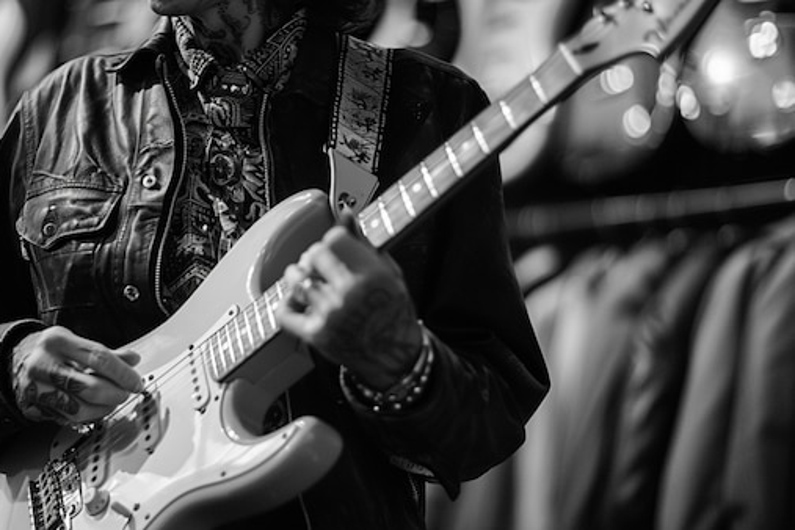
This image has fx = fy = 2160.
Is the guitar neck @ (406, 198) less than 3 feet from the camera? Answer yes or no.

no

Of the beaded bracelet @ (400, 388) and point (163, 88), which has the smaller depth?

The beaded bracelet @ (400, 388), by the look of it.

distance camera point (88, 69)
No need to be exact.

Maybe 8 feet.

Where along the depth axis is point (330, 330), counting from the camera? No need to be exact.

Its depth is about 6 feet.

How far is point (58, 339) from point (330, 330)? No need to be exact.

Around 1 foot, point to point.

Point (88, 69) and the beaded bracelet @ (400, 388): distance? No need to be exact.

Approximately 2 feet.

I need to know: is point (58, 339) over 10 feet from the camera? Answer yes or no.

no

